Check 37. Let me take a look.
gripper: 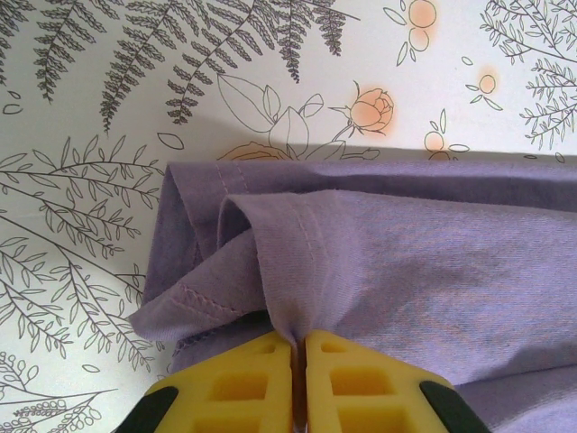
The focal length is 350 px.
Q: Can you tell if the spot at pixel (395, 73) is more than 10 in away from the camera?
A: no
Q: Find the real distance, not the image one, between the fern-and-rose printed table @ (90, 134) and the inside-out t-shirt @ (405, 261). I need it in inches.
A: About 4 in, straight-line.
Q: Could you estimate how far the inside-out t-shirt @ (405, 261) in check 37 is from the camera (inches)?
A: Its depth is about 5 in.
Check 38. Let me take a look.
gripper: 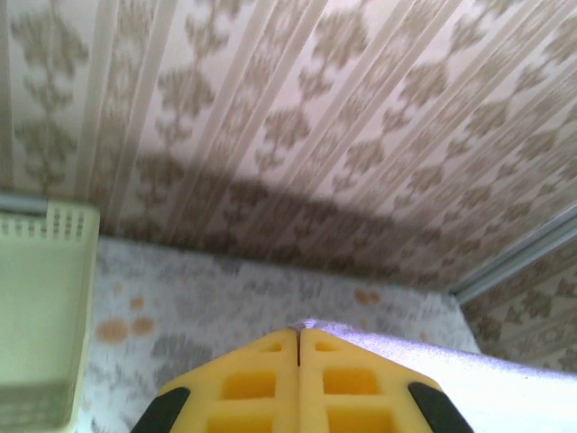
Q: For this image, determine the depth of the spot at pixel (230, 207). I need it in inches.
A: Approximately 23 in.
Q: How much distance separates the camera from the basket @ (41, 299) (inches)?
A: It's about 18 in away.
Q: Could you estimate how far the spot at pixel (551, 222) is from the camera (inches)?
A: About 31 in from the camera.
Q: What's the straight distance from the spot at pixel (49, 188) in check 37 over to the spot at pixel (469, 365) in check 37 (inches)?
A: My estimate is 6 in.
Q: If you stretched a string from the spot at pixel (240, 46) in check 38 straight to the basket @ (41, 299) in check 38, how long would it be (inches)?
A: 16 in
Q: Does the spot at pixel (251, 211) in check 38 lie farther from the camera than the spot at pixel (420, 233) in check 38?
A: no
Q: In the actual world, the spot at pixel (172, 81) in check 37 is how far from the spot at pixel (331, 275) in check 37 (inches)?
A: I get 3 in.
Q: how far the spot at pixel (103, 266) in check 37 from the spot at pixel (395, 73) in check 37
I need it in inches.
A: It comes to 5 in.
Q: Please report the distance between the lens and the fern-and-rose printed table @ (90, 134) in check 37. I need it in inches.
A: Maybe 4 in.
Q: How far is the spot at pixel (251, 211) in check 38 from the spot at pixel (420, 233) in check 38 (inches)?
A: roughly 15 in
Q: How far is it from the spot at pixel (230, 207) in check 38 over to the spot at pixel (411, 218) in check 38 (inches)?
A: Around 14 in, point to point.
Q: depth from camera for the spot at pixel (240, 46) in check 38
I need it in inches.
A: The spot at pixel (240, 46) in check 38 sits about 16 in away.
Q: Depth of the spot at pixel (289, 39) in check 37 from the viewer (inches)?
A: The camera is 5 in from the spot at pixel (289, 39) in check 37.
